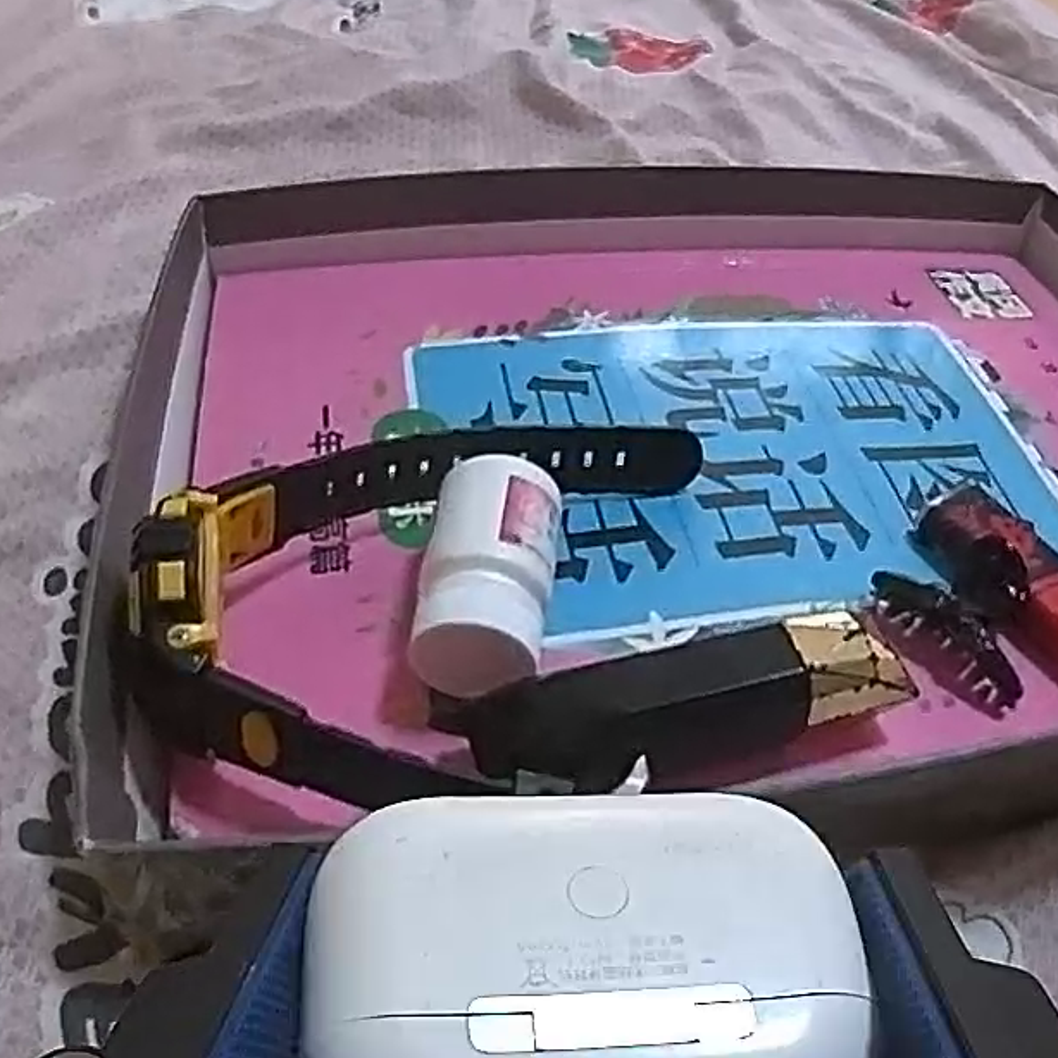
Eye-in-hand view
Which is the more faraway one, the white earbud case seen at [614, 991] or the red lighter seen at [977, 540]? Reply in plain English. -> The more distant is the red lighter.
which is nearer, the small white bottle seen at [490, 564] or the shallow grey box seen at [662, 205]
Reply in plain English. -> The small white bottle is closer.
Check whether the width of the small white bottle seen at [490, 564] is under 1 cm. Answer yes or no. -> No.
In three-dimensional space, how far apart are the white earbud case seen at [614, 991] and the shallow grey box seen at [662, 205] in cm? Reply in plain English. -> 29.2 cm or so.
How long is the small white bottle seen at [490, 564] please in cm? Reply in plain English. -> Roughly 5.2 cm at its longest.
